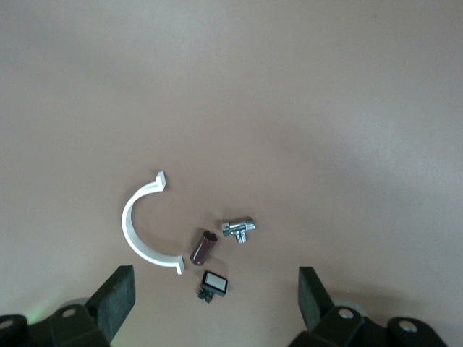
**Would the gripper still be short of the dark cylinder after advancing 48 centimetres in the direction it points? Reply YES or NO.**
NO

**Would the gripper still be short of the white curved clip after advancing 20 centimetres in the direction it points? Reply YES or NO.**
YES

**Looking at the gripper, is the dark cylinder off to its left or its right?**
Left

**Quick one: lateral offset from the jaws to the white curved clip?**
16 centimetres to the left

